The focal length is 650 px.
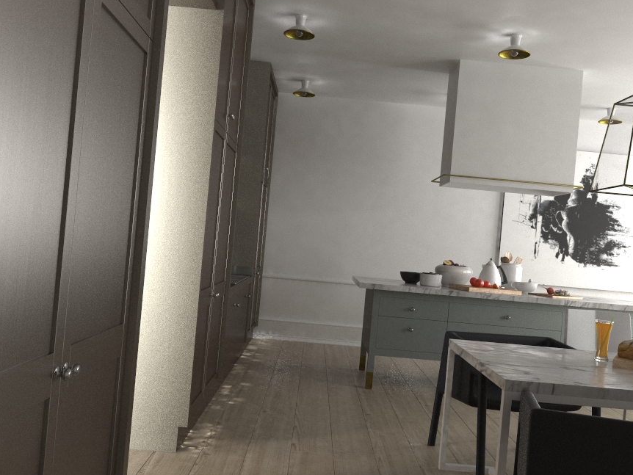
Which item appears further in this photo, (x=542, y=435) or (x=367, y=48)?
(x=367, y=48)

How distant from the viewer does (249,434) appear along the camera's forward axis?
10.4 ft

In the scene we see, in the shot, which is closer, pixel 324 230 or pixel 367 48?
pixel 367 48

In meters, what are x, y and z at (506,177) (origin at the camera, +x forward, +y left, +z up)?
(4.69, -1.37, 0.44)

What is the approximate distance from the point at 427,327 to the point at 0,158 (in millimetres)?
3664

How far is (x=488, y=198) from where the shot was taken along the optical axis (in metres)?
6.28

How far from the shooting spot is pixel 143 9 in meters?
1.76

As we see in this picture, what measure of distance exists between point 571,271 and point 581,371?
13.8 feet

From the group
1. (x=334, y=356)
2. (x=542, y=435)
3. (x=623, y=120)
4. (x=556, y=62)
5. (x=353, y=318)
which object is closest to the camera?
(x=542, y=435)

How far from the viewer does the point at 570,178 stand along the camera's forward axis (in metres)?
4.69

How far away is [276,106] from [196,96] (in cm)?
346

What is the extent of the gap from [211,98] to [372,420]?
1.96m

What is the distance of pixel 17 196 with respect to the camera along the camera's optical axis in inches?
44.4

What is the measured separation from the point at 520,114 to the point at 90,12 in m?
3.88

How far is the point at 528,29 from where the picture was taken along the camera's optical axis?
397cm

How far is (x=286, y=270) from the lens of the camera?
20.6 feet

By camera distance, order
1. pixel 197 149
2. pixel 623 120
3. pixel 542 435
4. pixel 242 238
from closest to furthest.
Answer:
1. pixel 542 435
2. pixel 623 120
3. pixel 197 149
4. pixel 242 238

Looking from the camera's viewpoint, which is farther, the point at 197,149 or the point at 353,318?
the point at 353,318

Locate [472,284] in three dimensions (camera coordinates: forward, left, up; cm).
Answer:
(449, -108, -33)

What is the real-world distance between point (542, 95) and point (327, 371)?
2.57 metres

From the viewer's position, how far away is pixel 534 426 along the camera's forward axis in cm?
163

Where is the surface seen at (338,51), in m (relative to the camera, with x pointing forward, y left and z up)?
(4.79, -0.16, 1.37)

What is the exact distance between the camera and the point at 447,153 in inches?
192
